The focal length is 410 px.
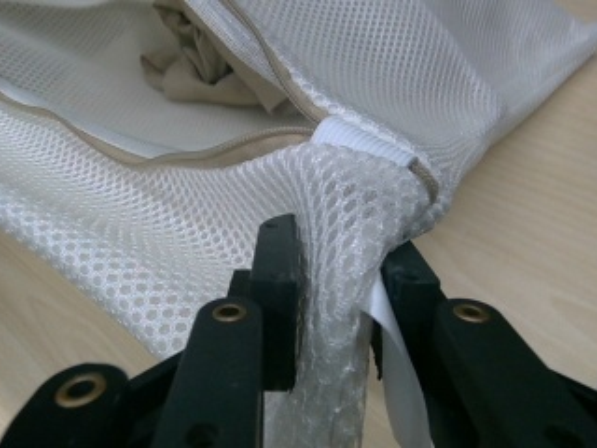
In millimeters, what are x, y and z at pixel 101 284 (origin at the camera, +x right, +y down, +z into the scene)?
(-61, 19, 124)

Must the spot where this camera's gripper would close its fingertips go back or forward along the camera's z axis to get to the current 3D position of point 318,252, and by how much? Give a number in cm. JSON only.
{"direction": "back", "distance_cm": 2.3}

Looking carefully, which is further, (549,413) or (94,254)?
(94,254)

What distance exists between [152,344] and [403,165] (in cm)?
8.4

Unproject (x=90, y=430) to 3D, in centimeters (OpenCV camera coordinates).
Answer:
(-2.6, 2.5, 4.9)

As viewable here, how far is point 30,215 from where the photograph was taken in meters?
0.15

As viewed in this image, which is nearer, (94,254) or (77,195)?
(94,254)

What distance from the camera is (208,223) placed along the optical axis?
161 millimetres

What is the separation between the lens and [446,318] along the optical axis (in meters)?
0.07

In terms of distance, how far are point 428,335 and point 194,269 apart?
0.286 feet

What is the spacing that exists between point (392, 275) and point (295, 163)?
5.0 centimetres

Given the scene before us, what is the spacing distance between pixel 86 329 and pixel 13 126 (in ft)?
0.43

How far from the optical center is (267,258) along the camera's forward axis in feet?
0.27

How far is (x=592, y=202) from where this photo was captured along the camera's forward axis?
0.914 feet

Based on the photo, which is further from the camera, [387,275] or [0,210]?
[0,210]

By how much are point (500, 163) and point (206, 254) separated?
0.802 ft

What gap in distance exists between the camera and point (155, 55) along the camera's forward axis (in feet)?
0.95

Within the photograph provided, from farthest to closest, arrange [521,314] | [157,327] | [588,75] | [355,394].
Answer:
1. [588,75]
2. [521,314]
3. [157,327]
4. [355,394]

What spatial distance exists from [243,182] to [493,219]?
199 mm

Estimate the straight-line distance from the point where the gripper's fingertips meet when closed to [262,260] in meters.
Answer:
0.03

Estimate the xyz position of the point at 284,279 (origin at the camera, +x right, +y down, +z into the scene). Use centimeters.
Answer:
(-0.3, 1.0, 7.6)

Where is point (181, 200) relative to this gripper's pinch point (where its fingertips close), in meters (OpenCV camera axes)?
(-0.056, -0.016, 0.056)

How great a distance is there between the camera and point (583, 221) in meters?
0.27

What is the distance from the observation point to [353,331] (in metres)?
0.08

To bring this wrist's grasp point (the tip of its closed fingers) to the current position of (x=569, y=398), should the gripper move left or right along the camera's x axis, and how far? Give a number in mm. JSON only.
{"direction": "right", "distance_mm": 27}

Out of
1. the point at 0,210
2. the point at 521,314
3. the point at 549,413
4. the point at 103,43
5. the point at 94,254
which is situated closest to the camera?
the point at 549,413

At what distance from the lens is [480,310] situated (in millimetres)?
70
